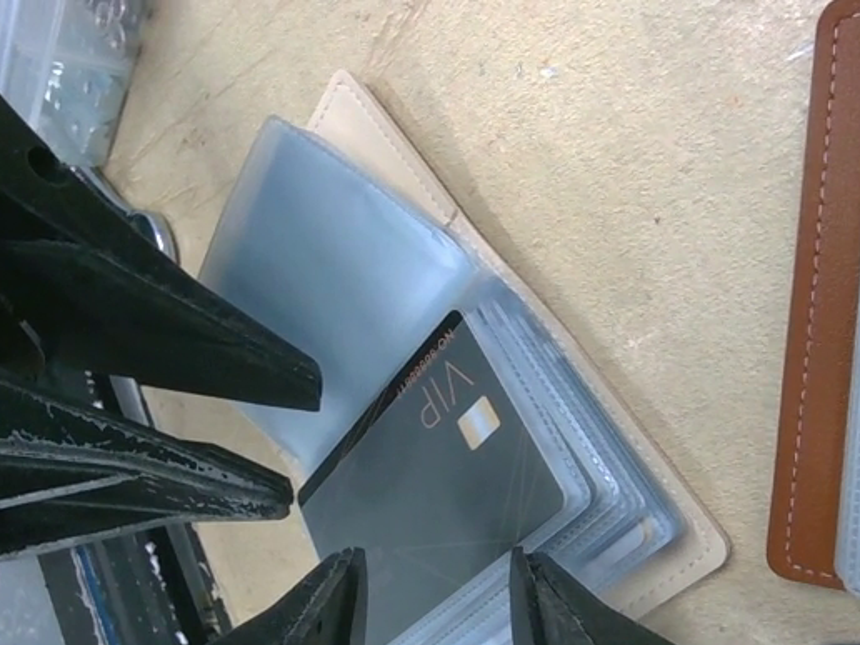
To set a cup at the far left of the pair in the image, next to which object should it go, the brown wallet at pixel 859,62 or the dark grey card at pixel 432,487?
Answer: The dark grey card
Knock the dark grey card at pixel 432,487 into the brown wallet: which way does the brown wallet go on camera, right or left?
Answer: Right
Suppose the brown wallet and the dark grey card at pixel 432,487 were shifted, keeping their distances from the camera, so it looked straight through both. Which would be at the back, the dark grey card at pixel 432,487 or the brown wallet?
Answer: The dark grey card
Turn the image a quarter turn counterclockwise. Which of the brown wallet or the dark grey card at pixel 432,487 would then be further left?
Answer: The brown wallet
